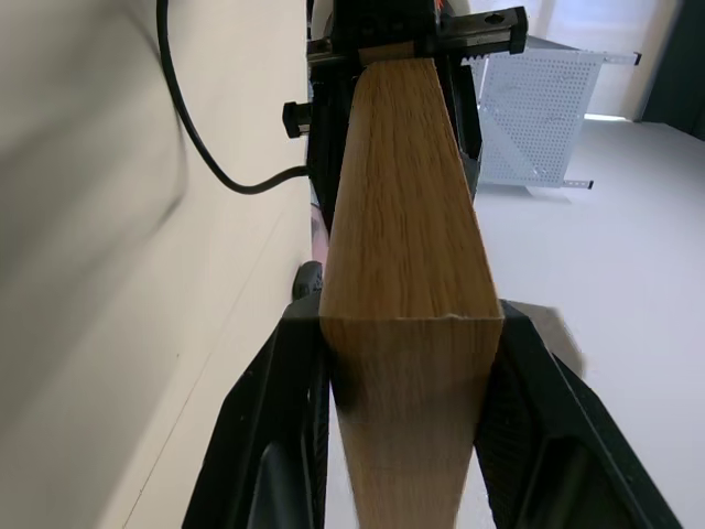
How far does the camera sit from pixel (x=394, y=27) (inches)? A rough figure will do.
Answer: 6 in
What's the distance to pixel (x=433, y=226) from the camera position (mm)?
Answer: 77 mm
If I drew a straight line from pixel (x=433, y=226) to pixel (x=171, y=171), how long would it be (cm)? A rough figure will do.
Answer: 21 cm
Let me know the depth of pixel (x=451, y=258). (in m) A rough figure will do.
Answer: 0.07 m
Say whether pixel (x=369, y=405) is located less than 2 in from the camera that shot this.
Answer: No
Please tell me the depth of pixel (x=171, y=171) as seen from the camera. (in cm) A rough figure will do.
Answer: 25 cm
